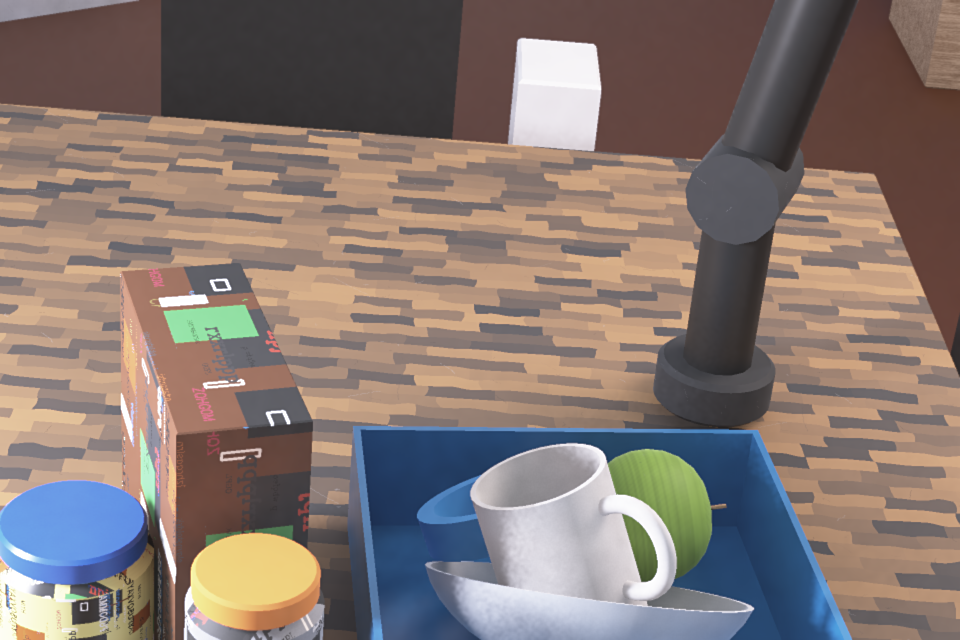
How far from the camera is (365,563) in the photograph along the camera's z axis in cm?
106.9

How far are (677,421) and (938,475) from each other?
0.611ft

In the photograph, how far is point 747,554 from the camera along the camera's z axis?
1.223m

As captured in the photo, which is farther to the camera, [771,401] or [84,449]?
[771,401]

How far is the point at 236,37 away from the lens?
2.944 m

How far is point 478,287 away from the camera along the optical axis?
5.013 ft

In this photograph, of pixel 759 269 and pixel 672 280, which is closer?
pixel 759 269

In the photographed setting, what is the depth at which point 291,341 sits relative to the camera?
1426mm

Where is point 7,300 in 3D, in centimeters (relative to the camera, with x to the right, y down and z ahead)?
(-35.9, -1.5, 144.6)

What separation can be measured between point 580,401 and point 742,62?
2.865 meters

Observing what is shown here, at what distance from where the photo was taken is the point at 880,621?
3.860 feet

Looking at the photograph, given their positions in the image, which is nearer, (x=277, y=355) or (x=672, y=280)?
(x=277, y=355)

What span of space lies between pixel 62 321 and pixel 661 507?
53.4cm

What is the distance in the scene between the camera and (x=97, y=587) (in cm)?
96.2

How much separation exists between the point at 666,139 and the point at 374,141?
6.587ft

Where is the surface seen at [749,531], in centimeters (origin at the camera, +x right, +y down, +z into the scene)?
(17.3, 13.6, 122.0)

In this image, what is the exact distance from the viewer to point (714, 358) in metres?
1.356
